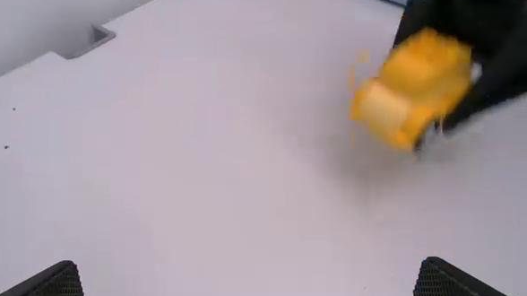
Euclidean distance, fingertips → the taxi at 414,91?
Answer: 185 millimetres from the fingertips.
